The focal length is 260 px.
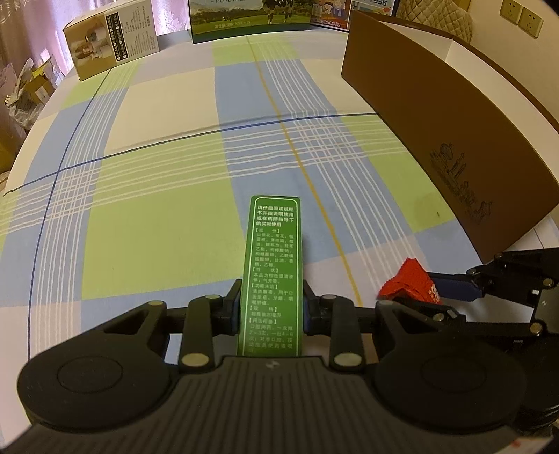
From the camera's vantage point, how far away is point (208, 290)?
6.93 inches

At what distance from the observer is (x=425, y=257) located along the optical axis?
7.61 inches

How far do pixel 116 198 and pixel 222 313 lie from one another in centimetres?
18.4

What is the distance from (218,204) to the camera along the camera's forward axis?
0.216 m

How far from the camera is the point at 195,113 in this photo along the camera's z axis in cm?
28.5

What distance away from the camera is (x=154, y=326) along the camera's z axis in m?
0.075

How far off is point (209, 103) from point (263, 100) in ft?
0.223

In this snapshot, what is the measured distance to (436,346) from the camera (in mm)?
58

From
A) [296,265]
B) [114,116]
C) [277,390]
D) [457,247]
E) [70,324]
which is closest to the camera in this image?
[277,390]

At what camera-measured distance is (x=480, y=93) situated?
0.144 meters

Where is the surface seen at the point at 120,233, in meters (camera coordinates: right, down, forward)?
(-0.132, 0.009, 0.198)

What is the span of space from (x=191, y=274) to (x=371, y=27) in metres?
0.335

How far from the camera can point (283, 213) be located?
142 mm

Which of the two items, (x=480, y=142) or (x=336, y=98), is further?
(x=336, y=98)

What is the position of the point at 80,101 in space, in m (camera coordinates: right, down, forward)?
(-0.328, -0.206, 0.316)

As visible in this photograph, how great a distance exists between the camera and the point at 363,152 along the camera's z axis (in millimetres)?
259

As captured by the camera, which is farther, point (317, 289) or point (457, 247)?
point (457, 247)

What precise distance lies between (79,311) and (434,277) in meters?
0.271

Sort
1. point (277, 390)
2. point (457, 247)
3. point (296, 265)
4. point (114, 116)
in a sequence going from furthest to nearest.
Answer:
1. point (114, 116)
2. point (457, 247)
3. point (296, 265)
4. point (277, 390)

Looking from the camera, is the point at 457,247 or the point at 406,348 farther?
the point at 457,247

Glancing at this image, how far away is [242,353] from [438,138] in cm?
25.3

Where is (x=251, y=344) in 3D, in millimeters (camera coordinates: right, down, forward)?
(-10, 54, 106)
